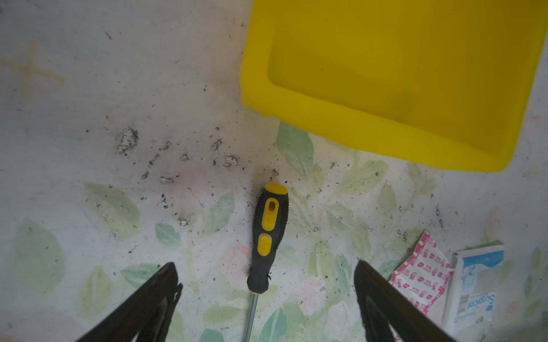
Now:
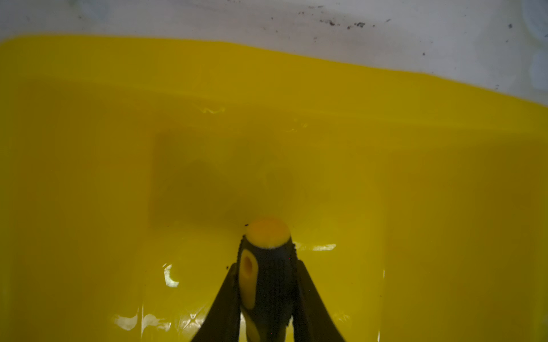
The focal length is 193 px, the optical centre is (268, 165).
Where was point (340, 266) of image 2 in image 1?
out of view
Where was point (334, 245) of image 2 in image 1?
out of view
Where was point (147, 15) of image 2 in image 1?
out of view
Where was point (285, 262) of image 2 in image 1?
moved
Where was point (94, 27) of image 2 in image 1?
out of view
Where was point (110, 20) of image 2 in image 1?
out of view
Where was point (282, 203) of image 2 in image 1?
out of view
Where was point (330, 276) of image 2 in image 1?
out of view
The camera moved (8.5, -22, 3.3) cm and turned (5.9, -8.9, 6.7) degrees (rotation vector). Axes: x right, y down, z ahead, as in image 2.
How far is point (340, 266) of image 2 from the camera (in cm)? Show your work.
Match in image 1: out of view, so can't triangulate
Estimated depth ≈ 13.0 cm
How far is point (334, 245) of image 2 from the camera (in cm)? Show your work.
Match in image 1: out of view, so can't triangulate
Estimated depth ≈ 12.9 cm
